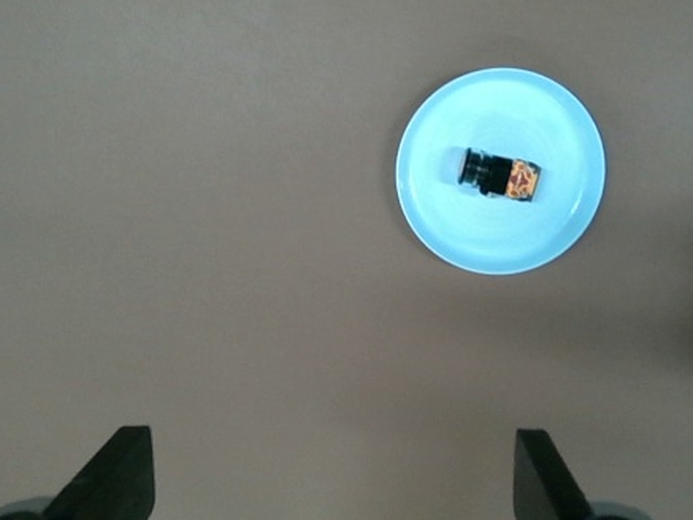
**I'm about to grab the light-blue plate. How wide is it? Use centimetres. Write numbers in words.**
nineteen centimetres

